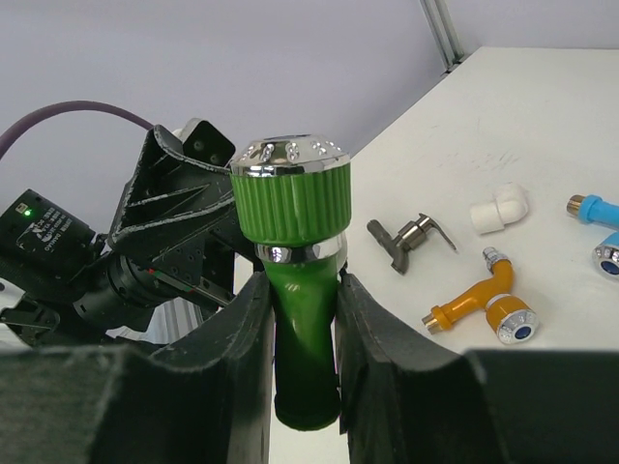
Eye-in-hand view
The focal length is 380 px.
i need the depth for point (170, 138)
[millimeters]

253 millimeters

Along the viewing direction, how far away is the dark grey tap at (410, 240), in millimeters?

475 millimeters

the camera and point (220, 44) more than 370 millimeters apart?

yep

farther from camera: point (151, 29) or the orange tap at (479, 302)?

point (151, 29)

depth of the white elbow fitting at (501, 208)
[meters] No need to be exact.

0.41 meters

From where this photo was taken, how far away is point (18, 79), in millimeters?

534 millimeters

